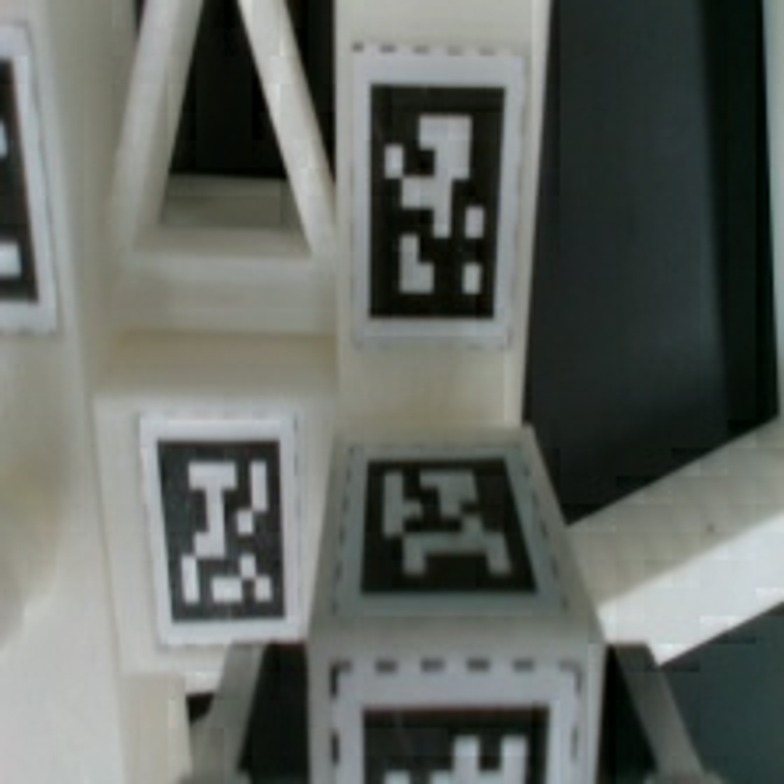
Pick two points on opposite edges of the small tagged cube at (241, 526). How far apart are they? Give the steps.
Physical span ≈ 2.7 cm
Opposite edges: (152, 531), (299, 524)
Apparent span = √((299 − 152)² + (531 − 524)²) = 147 px
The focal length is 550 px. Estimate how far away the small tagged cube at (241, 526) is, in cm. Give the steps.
Depth = focal length × physical span / apparent span = 550 × 2.7 / 147 = 10.1 cm
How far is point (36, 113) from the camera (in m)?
0.09
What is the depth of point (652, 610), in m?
0.18
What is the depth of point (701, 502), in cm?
19.2
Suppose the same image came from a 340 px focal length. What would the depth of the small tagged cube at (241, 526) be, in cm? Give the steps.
Depth = focal length × physical span / apparent span = 340 × 2.7 / 147 = 6.2 cm
